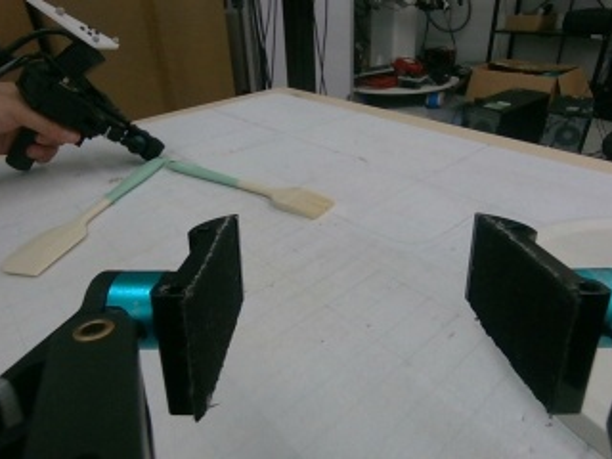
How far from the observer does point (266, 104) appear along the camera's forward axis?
651mm

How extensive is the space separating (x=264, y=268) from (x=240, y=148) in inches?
9.63

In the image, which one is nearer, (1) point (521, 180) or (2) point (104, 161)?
(1) point (521, 180)

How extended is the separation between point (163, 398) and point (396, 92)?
287.5cm

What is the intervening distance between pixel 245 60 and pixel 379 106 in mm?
1132

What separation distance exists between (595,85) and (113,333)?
317.6cm

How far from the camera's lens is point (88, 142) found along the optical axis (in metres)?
0.534

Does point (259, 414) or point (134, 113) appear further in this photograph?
point (134, 113)

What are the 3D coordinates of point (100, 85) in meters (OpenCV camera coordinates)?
(-0.840, -0.591, 1.707)

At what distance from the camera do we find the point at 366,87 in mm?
2880

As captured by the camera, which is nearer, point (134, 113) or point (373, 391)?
point (373, 391)

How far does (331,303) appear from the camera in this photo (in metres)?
0.247

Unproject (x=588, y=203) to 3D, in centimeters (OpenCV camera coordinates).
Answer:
(23.1, -2.1, 33.3)

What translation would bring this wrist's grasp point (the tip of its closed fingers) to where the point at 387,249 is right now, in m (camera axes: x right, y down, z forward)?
(0.046, 0.008, 0.180)

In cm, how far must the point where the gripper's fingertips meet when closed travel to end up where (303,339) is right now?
12.4

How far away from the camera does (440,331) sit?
0.730 ft

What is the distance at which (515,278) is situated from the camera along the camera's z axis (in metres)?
0.082

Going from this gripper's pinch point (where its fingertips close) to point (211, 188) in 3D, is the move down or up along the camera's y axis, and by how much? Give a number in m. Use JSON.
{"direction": "up", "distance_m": 0.045}

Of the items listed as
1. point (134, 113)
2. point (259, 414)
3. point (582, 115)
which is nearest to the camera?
point (259, 414)

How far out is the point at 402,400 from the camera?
188 mm

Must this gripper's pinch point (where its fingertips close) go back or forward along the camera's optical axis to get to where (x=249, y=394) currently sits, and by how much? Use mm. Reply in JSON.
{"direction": "forward", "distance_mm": 84}

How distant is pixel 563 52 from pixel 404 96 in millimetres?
1073

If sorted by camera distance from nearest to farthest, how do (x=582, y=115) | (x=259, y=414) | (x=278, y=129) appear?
(x=259, y=414), (x=278, y=129), (x=582, y=115)

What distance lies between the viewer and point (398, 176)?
1.299ft

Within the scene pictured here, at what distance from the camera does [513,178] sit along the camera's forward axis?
38.0 cm

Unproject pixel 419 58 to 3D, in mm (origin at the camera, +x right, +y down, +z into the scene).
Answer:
(873, -1311, 3151)

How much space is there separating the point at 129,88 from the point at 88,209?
64.04 inches
